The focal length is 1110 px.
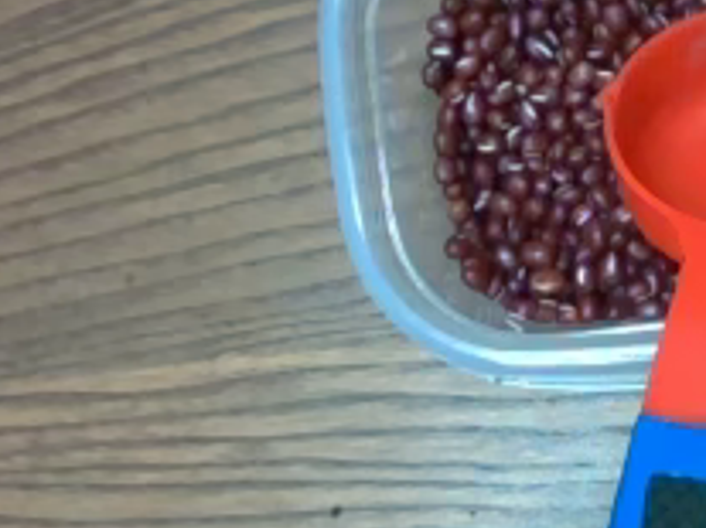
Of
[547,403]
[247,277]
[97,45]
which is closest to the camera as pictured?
[547,403]

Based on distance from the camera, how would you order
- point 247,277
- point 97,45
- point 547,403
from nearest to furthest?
1. point 547,403
2. point 247,277
3. point 97,45

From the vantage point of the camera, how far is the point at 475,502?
29.0 centimetres

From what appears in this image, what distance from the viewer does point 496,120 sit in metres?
0.27

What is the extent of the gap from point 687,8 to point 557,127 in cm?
4.1

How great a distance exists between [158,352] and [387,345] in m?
0.07

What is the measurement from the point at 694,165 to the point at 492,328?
6.5 centimetres

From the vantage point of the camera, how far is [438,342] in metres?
0.22

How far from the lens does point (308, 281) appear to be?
31.5cm

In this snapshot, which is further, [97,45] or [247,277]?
[97,45]

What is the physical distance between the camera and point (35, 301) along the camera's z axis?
345 millimetres

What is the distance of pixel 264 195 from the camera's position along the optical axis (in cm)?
32.3

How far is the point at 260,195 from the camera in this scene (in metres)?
0.32

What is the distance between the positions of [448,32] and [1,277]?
0.16 meters

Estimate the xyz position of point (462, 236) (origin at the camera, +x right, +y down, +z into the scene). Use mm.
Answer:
(26, -6, 260)

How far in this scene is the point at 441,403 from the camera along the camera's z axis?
29.7cm

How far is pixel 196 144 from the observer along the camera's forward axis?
1.089 feet

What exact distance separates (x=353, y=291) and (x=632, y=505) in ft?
0.45

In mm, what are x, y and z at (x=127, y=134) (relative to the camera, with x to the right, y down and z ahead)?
(-62, -37, 340)

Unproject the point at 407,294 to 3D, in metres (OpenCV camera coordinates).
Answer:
(0.012, 0.006, 0.227)

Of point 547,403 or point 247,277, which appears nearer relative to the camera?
point 547,403

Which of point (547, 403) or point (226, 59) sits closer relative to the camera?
point (547, 403)

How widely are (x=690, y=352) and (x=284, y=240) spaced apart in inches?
5.77
